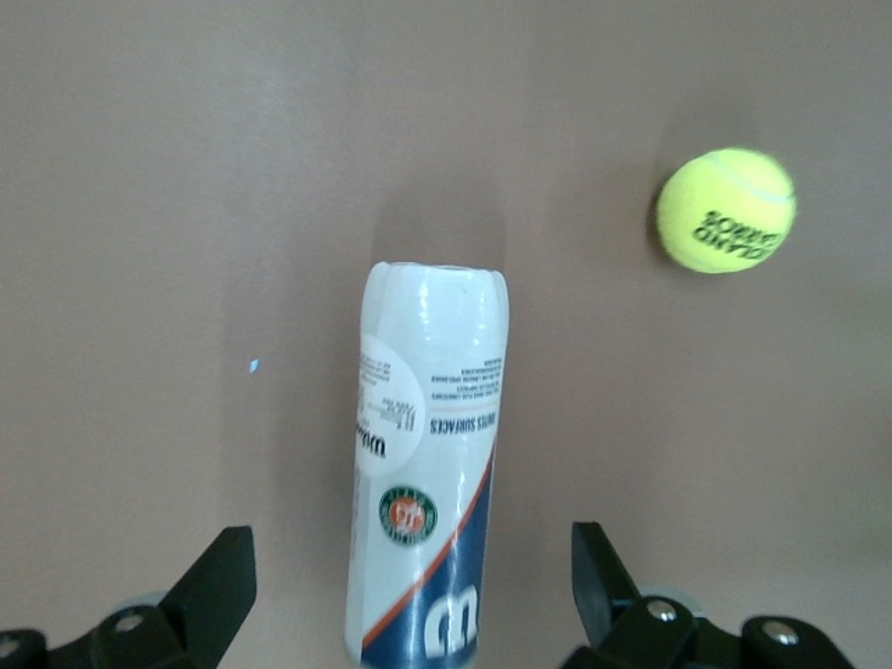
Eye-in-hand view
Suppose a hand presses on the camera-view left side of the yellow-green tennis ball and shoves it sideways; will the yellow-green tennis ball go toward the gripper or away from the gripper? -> away from the gripper
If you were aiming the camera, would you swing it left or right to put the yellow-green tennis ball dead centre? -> right
